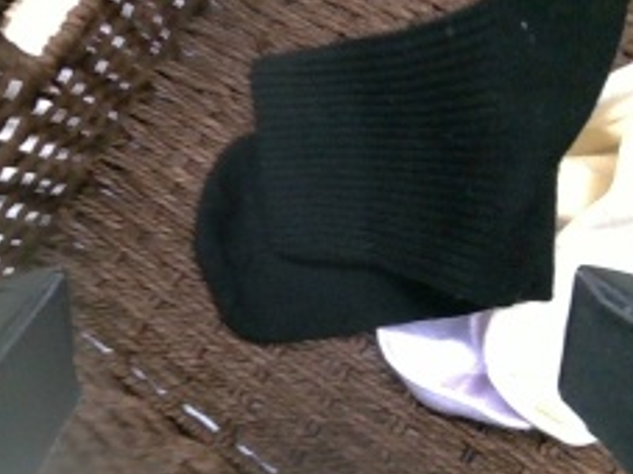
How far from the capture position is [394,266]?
0.197 meters

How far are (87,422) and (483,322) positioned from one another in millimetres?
126

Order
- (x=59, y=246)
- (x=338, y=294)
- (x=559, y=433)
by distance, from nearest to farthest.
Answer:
(x=559, y=433), (x=338, y=294), (x=59, y=246)

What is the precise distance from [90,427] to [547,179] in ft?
0.458

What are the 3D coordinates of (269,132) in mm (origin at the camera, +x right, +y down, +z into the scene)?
(-17, -37, 214)

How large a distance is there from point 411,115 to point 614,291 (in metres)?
0.103

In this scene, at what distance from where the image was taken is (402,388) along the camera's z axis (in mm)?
226

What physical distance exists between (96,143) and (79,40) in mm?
53

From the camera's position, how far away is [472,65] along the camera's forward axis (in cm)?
15.9

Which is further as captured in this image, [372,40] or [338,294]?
[338,294]

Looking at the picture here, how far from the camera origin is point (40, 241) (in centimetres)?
24.4

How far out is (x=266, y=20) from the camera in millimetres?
263

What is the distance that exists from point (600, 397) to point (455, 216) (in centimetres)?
9.1

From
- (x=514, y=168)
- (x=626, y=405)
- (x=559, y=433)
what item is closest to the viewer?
(x=626, y=405)

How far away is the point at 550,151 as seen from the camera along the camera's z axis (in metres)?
0.154

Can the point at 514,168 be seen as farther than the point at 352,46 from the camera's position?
No

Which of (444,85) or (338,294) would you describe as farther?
(338,294)

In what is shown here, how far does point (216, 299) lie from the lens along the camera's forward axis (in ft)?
0.775

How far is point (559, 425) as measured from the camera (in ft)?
0.661

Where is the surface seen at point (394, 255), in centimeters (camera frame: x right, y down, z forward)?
(2.4, 0.6, 19.7)

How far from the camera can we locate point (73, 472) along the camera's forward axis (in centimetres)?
14.4

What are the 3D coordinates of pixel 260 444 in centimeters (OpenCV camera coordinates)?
(-2.1, 7.9, 22.6)

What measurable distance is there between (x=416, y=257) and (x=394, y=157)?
3.2 centimetres
